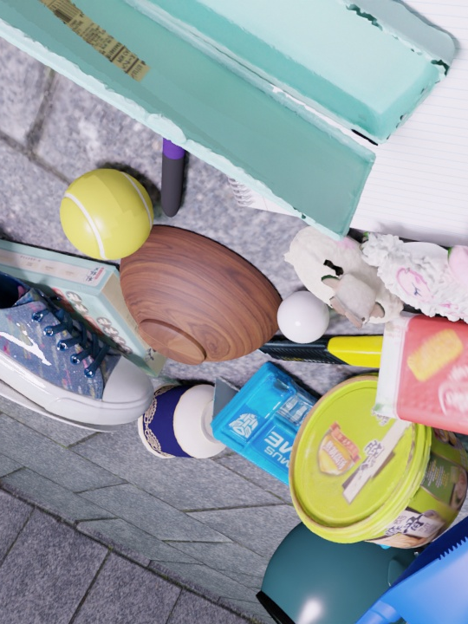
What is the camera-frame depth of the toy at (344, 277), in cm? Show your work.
Edge pixels: (304, 227), (375, 323)
Physical size parallel to the image plane ≈ 7.9 cm
Apparent size = √((375 − 304)² + (323 − 227)²) = 119 px
Focal length ≈ 800 px
Depth = focal length × physical size / apparent size = 800 × 7.9 / 119 = 53.1 cm
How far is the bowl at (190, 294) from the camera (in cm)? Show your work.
Edge pixels: (123, 297), (281, 297)
Physical size parallel to the image plane ≈ 13.1 cm
Apparent size = 281 − 123 = 158 px
Depth = focal length × physical size / apparent size = 800 × 13.1 / 158 = 66.3 cm
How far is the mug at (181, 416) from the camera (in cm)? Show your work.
Edge pixels: (144, 446), (226, 446)
Physical size parallel to the image plane ≈ 9.3 cm
Apparent size = 226 − 144 = 82 px
Depth = focal length × physical size / apparent size = 800 × 9.3 / 82 = 90.7 cm
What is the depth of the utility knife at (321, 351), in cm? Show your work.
Edge pixels: (260, 347), (380, 357)
Physical size parallel to the image plane ≈ 10.2 cm
Apparent size = √((380 − 260)² + (357 − 347)²) = 120 px
Depth = focal length × physical size / apparent size = 800 × 10.2 / 120 = 68.0 cm
